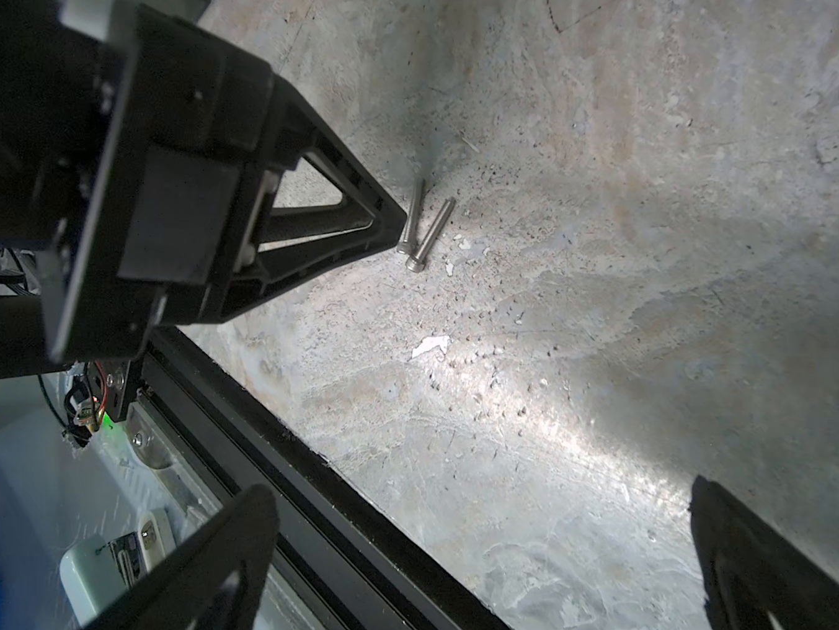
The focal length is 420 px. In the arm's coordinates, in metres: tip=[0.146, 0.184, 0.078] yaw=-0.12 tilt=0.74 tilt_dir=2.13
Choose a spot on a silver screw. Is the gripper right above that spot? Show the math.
Silver screw: at (418, 256)
Going straight down, the gripper lands at: (573, 426)
Offset right in the image: about -0.072 m
Offset up in the image: about 0.066 m
Image right, in the arm's axes = (cos(yaw), sin(yaw)) = (cos(-0.12), sin(-0.12)) = (0.993, -0.120)
Image up, in the arm's axes = (-sin(yaw), cos(yaw)) = (0.120, 0.993)
Move = offset right * image right + offset up * image up = -0.072 * (0.993, -0.120) + 0.066 * (0.120, 0.993) = (-0.064, 0.074) m
Goal = tip + move = (0.146, 0.184) + (-0.064, 0.074) = (0.082, 0.258) m
Distance to move = sqrt((-0.064)^2 + 0.074^2) = 0.098 m
Lined up (within 0.02 m)? 0.098 >= 0.02, so no
